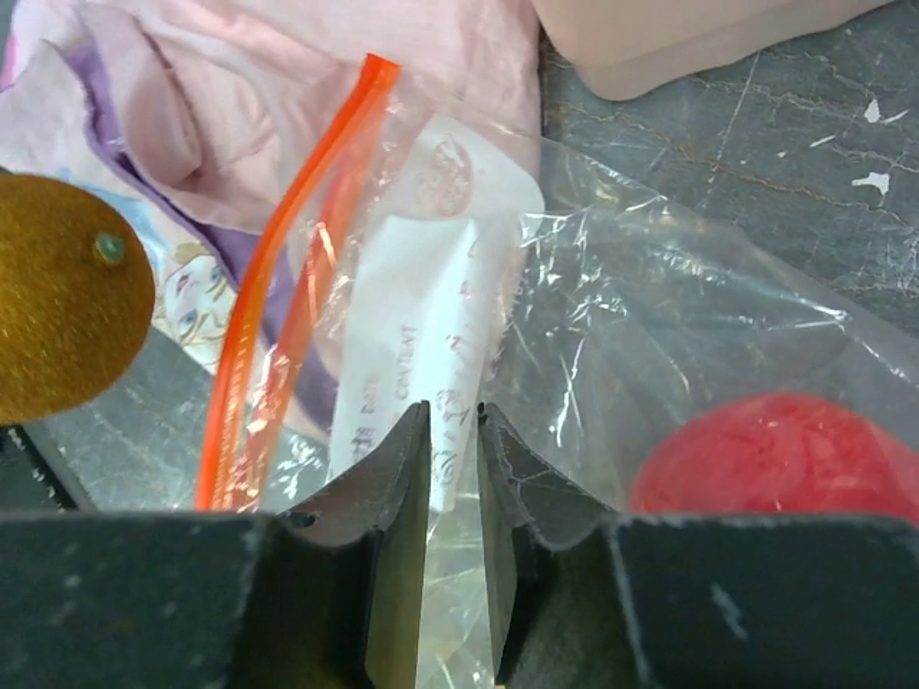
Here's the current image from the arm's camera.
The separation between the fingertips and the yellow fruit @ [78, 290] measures 9.3 centimetres.
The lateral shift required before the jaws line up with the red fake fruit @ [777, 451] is 8.1 centimetres right.
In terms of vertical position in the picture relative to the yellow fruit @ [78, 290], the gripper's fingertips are further down.
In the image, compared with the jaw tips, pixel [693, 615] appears lower.
